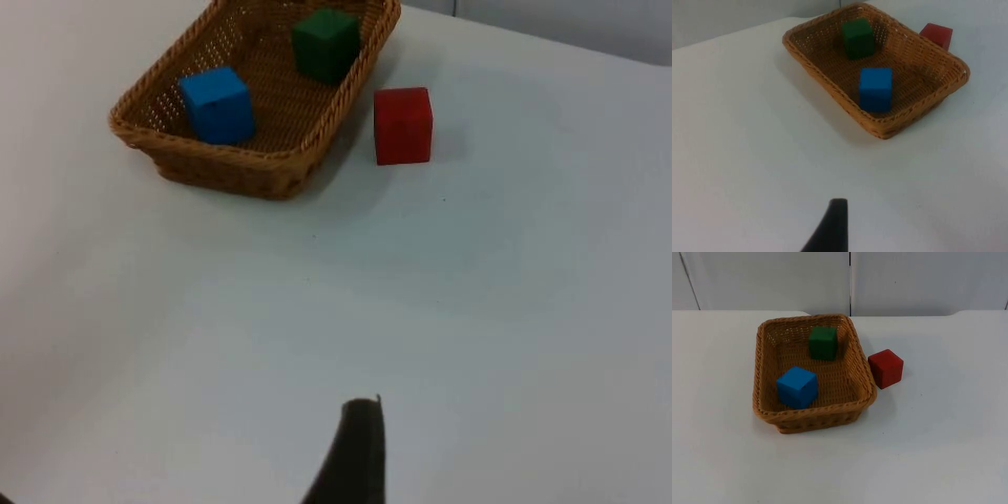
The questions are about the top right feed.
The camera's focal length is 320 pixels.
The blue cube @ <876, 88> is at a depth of 18.9 inches.
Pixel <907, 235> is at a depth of 15.7 inches.
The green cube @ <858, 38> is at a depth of 22.6 inches.
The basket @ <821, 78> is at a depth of 19.7 inches.
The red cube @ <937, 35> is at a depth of 22.6 inches.
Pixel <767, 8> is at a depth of 27.8 inches.
